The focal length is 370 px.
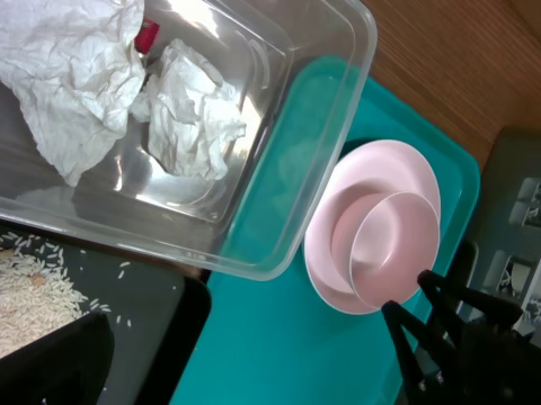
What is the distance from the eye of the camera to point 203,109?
0.852ft

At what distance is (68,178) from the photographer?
250mm

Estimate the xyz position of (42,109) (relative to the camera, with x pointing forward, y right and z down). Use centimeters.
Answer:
(22.3, -13.6, -5.5)

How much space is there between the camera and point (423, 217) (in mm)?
393

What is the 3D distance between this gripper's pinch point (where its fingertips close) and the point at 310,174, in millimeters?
155

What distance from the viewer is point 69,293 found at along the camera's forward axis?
277 mm

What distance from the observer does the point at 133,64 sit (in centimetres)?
22.6

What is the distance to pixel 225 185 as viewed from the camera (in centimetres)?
31.4

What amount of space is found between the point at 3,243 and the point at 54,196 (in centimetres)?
4.5

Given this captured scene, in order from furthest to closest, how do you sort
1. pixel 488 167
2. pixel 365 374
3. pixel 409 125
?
pixel 488 167, pixel 365 374, pixel 409 125

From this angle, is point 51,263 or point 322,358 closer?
point 51,263

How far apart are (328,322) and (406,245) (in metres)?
0.12

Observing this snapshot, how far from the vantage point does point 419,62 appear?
397 mm

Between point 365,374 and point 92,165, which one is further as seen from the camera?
point 365,374

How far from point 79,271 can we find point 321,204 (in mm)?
217

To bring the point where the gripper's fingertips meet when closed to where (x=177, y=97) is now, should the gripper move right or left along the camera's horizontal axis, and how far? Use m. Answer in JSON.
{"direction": "left", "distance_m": 0.064}

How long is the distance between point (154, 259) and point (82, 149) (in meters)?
0.10

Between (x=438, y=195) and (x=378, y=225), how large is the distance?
0.08 m

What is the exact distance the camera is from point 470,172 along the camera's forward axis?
1.484 ft

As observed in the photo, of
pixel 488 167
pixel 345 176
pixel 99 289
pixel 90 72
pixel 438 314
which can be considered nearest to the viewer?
pixel 90 72

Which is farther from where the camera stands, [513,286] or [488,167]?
[488,167]

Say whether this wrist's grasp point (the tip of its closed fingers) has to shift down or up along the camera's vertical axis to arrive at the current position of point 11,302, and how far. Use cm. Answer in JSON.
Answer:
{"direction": "down", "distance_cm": 3.5}

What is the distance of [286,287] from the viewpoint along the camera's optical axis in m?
0.37

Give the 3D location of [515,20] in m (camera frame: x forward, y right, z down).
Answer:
(0.457, 0.320, -0.237)

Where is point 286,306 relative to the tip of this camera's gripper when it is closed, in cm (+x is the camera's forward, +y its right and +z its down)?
(27.4, 1.3, 7.2)

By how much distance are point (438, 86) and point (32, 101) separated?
1.304ft

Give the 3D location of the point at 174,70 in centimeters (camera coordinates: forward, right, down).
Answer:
(23.4, -6.1, -8.4)
